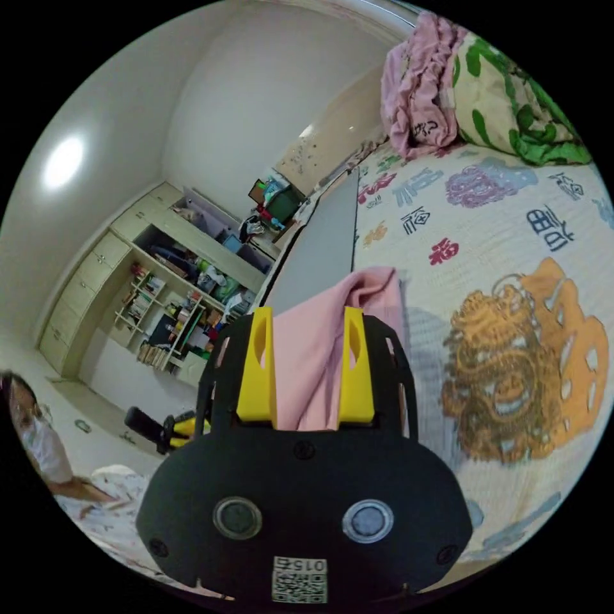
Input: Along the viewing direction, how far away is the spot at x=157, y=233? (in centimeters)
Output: 228.8 centimeters.
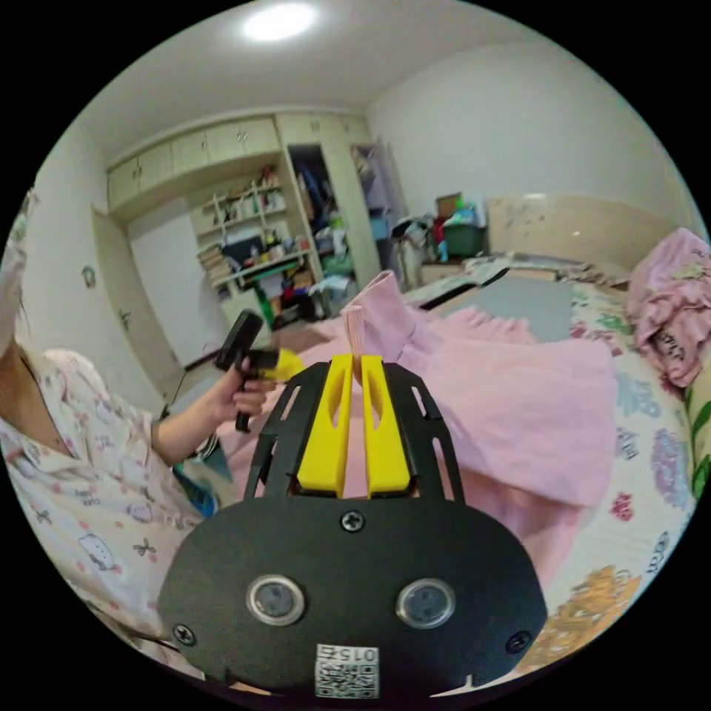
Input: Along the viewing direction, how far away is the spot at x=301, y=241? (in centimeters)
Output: 238.5 centimeters.
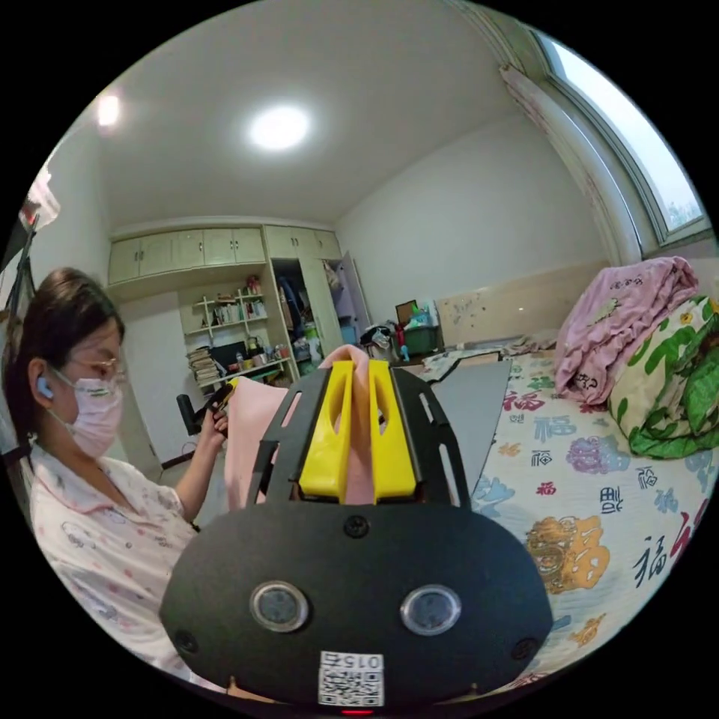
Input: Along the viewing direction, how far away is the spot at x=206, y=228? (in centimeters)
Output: 215.5 centimeters.
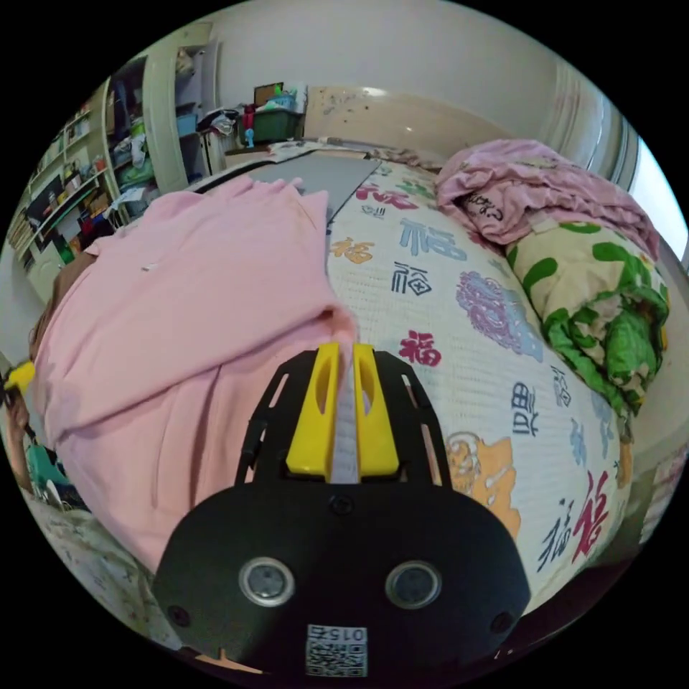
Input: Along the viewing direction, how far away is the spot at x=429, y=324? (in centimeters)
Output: 24.5 centimeters.
